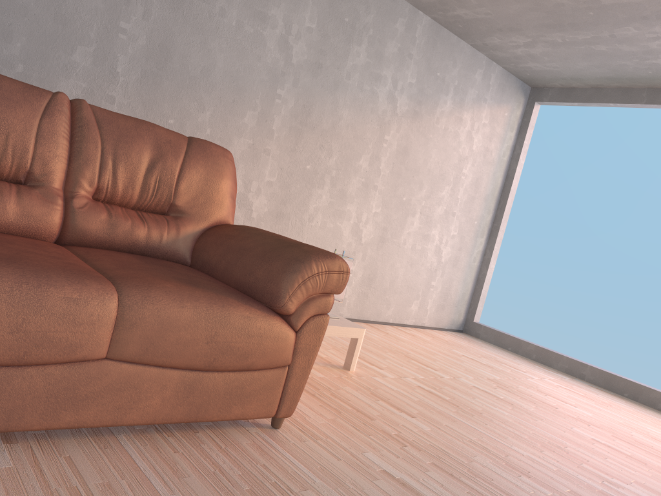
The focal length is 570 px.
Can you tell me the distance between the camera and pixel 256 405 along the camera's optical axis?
192 centimetres

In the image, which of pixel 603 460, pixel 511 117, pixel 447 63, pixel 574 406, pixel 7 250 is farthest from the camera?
pixel 511 117

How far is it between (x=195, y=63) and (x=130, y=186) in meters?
1.41

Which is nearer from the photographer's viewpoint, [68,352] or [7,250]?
[68,352]

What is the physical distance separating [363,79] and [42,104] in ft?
8.50

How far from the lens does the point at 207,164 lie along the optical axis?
2.44m

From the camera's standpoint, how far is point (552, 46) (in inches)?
173

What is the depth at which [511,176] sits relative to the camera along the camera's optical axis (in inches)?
218

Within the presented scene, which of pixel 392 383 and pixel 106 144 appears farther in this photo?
pixel 392 383

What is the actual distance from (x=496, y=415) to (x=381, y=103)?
244 centimetres

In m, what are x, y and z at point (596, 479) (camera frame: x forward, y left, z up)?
(2.40, -1.12, -0.97)

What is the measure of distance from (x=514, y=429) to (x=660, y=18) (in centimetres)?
265

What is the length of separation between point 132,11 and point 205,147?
1135 millimetres

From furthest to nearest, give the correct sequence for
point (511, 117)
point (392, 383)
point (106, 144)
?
point (511, 117)
point (392, 383)
point (106, 144)

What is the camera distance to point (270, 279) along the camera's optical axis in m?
1.95

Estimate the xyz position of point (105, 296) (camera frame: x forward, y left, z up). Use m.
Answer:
(1.52, 0.60, -0.13)

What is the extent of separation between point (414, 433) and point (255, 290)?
3.11 ft

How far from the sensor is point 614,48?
413cm

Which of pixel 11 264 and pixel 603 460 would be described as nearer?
pixel 11 264

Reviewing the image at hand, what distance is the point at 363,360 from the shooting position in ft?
11.1

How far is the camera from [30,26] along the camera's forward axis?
278 centimetres

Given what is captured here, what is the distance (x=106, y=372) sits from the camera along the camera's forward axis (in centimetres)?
156

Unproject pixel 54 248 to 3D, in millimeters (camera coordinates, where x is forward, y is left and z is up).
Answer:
(1812, 874, -3)
